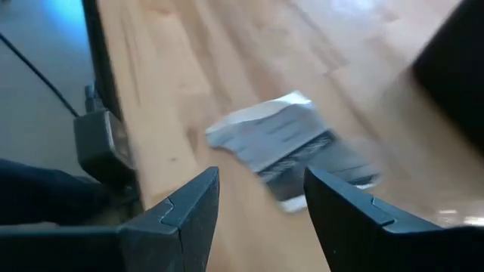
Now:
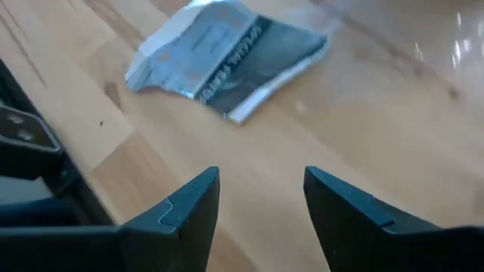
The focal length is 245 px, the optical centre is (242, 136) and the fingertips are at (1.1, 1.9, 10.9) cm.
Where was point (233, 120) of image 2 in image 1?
[284, 207]
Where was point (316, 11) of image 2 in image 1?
[374, 147]
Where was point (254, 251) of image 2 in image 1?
out of view
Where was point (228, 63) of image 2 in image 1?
[294, 158]
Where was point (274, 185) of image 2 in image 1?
out of view
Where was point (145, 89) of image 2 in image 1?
[221, 149]
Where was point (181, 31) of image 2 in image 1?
[265, 116]
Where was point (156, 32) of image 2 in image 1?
[246, 109]
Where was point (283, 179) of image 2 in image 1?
out of view
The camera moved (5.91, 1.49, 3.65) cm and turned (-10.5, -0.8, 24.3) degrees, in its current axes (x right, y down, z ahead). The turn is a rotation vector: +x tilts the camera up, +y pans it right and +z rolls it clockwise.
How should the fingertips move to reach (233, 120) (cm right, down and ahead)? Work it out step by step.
Match in image 1: (284, 207)
Lens distortion: small
With the camera's turn undone = (284, 207) rotated by (10.5, 0.8, -24.3) degrees = (302, 138)
Parallax in x = 302 - 233 = 69 px
Pixels from centre = 302 - 242 = 60 px
Depth = (focal length * move right - pixels from centre * move ahead) / parallax = (245 * 5.91 - 60 * 3.65) / 69 = (1447.95 - 219) / 69 = 1228.95 / 69 = 17.8 cm
Right of the camera = (x - centre x) * depth / focal length = (233 - 242) * 17.8 / 245 = -0.7 cm
Down from the camera = (y - centre y) * depth / focal length = (120 - 136) * 17.8 / 245 = -1.2 cm
Offset = (right, down, depth) - fingertips = (-0.7, -1.2, 17.8) - (1.1, 1.9, 10.9) = (-1.8, -3.1, 6.9) cm
Would the fingertips close on that exact spot? no
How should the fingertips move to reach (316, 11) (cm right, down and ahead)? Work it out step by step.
Match in image 1: (374, 147)
Lens distortion: small
With the camera's turn undone = (374, 147) rotated by (10.5, 0.8, -24.3) degrees = (365, 45)
Parallax in x = 365 - 316 = 49 px
Pixels from centre = 365 - 242 = 123 px
Depth = (focal length * move right - pixels from centre * move ahead) / parallax = (245 * 5.91 - 123 * 3.65) / 49 = (1447.95 - 448.95) / 49 = 999 / 49 = 20.4 cm
Right of the camera = (x - centre x) * depth / focal length = (316 - 242) * 20.4 / 245 = 6.2 cm
Down from the camera = (y - centre y) * depth / focal length = (11 - 136) * 20.4 / 245 = -10.4 cm
Offset = (right, down, depth) - fingertips = (6.2, -10.4, 20.4) - (1.1, 1.9, 10.9) = (5.1, -12.3, 9.5) cm
Would the fingertips close on that exact spot? no
